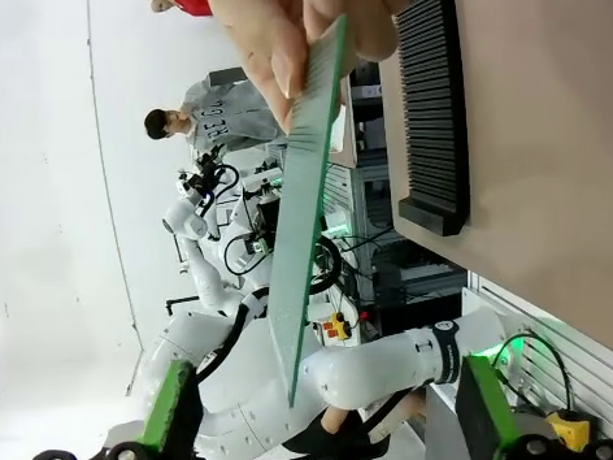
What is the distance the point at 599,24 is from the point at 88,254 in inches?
203.14

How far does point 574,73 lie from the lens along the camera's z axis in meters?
0.414

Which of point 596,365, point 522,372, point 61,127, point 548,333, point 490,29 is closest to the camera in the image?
point 490,29

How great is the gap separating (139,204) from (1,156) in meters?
1.639

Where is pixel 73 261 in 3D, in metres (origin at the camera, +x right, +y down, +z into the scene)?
(-2.572, 0.345, 4.703)

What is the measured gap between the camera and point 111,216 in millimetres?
4716

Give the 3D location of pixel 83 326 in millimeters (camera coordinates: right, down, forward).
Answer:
(-2589, 1116, 4919)

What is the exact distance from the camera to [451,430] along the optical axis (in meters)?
1.052

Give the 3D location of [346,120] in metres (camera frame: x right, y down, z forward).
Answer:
(0.151, -0.421, 1.752)

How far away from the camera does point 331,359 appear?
80.6 cm

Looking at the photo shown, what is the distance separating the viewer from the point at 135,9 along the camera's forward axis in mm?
4207

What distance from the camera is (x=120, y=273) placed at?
492.4cm

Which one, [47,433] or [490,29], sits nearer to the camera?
[490,29]

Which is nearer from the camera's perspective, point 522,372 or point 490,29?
point 490,29

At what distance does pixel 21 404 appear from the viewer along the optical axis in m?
4.220

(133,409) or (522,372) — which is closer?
(522,372)

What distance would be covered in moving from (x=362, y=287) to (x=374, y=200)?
38.7 cm

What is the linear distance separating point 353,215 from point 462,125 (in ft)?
4.173

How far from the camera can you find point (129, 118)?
14.879ft

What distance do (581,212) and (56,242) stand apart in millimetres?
5132

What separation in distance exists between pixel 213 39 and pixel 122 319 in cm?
328.7

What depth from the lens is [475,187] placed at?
2.159 ft

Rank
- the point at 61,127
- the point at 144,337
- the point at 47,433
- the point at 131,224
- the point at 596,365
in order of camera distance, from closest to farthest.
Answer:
the point at 596,365 < the point at 47,433 < the point at 61,127 < the point at 131,224 < the point at 144,337
